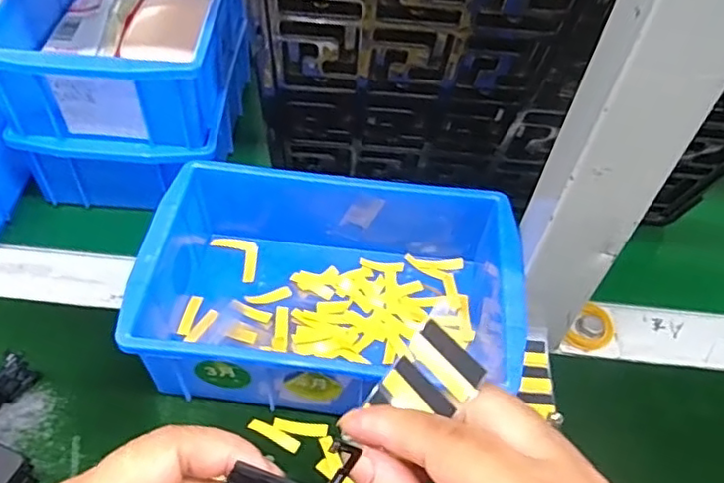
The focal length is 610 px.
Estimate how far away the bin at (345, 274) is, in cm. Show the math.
Edge pixels: (126, 282), (528, 323)
Actual size ~ 23.5 cm
Size in the image = sqrt((528 - 126)**2 + (323 - 282)**2) = 404 px
Depth = focal length * actual size / size in the image = 610 * 23.5 / 404 = 35.5 cm
